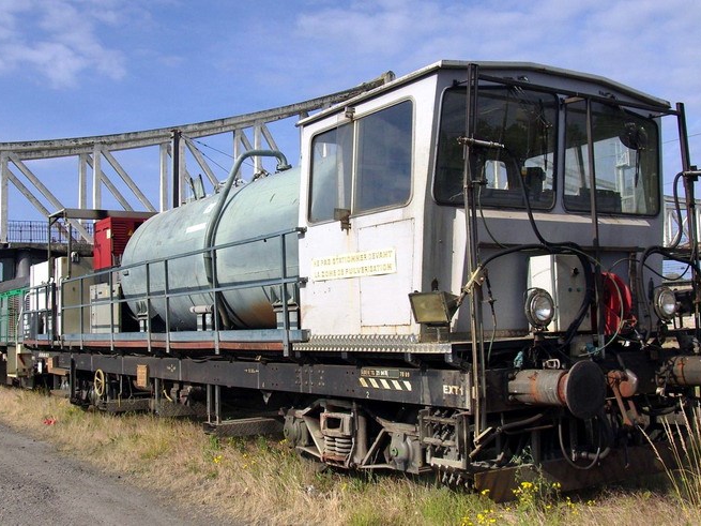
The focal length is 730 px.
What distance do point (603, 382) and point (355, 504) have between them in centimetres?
222

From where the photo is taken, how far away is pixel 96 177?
46.1m

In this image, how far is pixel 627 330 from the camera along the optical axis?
569 cm

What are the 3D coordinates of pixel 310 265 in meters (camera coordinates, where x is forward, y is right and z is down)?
(6.49, -0.35, 0.02)

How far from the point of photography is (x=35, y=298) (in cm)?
1418

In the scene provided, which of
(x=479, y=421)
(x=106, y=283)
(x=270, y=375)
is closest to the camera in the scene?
(x=479, y=421)

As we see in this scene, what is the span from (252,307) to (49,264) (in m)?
6.98

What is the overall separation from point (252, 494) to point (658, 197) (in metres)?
4.62

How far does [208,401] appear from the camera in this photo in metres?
8.33

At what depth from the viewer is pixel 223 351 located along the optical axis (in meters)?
8.00

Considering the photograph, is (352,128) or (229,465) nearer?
(352,128)

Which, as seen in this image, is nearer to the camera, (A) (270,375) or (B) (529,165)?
(B) (529,165)

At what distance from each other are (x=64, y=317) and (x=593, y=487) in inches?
378

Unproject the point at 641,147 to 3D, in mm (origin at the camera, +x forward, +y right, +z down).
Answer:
(6467, 2586, -1027)

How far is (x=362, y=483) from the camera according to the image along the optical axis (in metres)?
6.27

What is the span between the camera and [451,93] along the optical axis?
5.37m

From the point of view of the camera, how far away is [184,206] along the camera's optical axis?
1006cm

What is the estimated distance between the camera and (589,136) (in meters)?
5.60

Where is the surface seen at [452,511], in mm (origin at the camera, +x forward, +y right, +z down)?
(5238, 732, 1789)

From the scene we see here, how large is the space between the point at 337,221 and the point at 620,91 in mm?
2675

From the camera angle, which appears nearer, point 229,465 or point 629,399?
point 629,399

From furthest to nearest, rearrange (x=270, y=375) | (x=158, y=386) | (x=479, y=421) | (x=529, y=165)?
(x=158, y=386)
(x=270, y=375)
(x=529, y=165)
(x=479, y=421)

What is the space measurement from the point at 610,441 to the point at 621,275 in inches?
57.0
